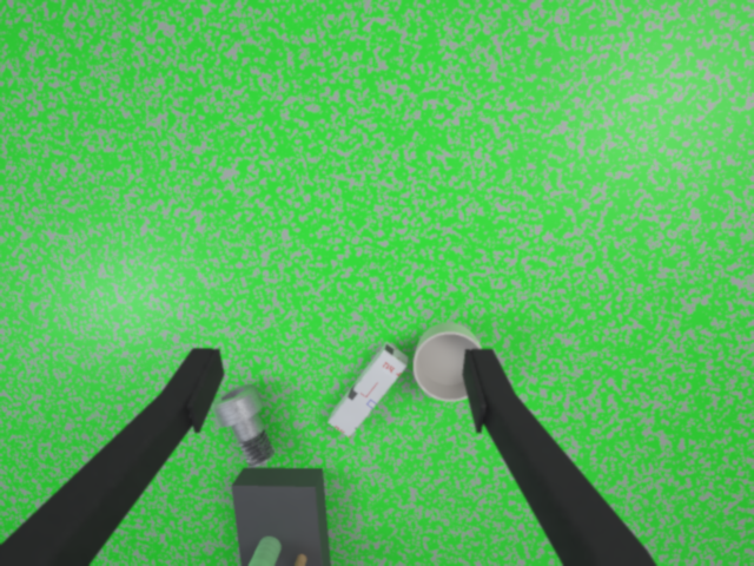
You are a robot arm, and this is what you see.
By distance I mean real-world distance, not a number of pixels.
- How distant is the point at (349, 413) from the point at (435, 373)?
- 6.2 cm
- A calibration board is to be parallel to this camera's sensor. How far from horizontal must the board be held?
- 12 degrees
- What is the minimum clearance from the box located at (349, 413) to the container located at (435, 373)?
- 0.5 cm
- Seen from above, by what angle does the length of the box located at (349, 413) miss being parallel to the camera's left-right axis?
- 54 degrees
